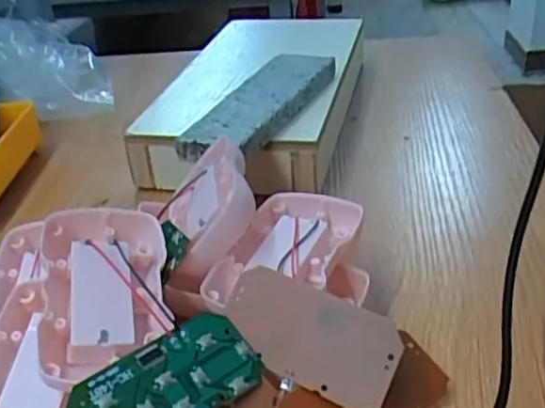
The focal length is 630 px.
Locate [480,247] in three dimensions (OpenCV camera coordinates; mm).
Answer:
(119, 25, 363)

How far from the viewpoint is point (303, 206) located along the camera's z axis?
33.5 cm

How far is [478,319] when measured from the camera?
30.9 centimetres

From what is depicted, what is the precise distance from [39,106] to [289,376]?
1.248 feet

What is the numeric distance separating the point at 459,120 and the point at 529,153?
0.208 feet

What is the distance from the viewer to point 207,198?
0.320m

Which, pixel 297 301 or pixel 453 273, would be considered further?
pixel 453 273

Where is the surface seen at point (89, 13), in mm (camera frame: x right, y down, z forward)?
(-288, -300, 981)

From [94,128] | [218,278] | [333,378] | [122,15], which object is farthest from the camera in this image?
[122,15]

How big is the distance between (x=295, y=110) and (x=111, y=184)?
0.562 feet

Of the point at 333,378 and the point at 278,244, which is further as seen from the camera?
the point at 278,244

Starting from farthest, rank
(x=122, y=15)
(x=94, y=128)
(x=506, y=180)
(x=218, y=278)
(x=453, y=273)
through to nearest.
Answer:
(x=122, y=15)
(x=94, y=128)
(x=506, y=180)
(x=453, y=273)
(x=218, y=278)

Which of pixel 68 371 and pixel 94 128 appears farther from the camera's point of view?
pixel 94 128

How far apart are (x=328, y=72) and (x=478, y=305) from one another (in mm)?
218

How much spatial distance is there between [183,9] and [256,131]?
0.632 metres

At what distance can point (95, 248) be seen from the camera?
11.06 inches

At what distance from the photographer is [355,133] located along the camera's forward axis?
0.495 metres

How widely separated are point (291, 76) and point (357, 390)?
0.833 feet

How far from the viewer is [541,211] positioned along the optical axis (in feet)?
1.249

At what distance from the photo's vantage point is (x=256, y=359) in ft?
0.852

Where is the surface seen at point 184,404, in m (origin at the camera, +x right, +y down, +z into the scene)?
(-0.033, 0.076, 0.238)

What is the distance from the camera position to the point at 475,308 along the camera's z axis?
0.315 meters

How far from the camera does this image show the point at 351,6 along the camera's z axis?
1.942 metres
